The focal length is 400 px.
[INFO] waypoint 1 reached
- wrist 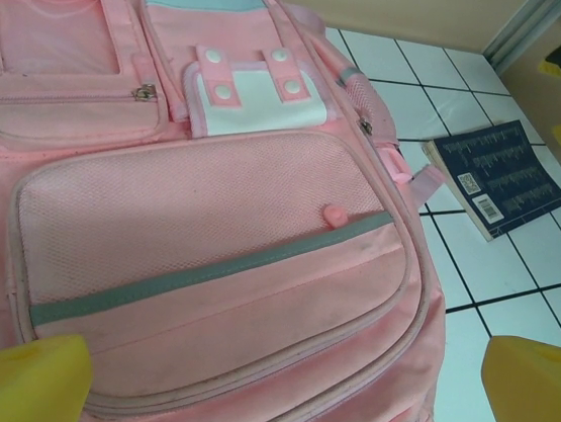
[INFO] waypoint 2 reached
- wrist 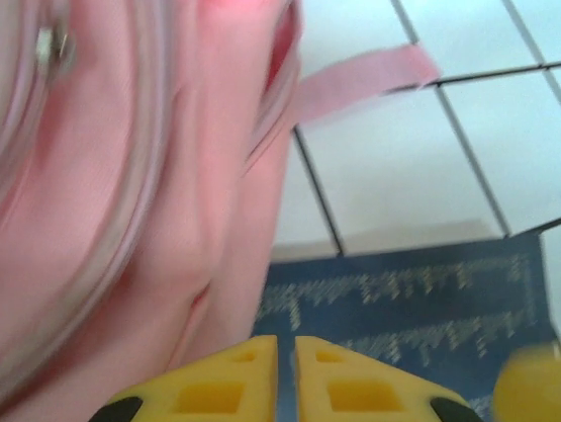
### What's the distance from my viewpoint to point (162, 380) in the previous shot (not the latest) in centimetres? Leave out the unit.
18.4

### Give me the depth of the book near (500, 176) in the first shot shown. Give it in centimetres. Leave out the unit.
48.8

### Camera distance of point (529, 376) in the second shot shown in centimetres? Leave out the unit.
10.3

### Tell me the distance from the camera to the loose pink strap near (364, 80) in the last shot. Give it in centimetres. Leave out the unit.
21.9

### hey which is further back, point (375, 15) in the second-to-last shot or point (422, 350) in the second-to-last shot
point (375, 15) in the second-to-last shot

